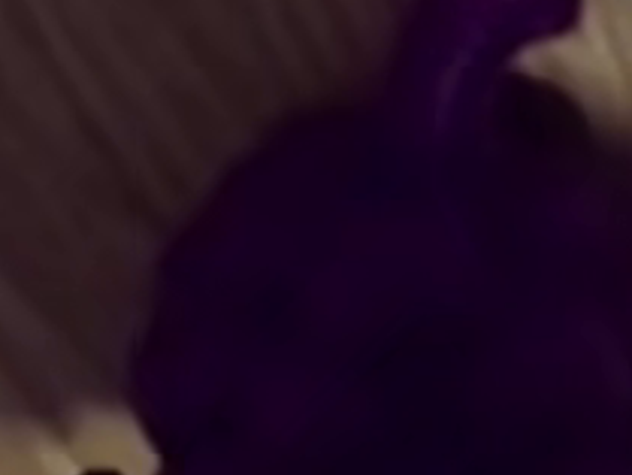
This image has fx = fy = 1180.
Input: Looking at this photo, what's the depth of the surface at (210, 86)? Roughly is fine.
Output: 15 cm.
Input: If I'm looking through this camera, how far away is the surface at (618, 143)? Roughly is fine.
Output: 14 cm.
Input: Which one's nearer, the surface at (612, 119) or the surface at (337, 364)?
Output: The surface at (337, 364).
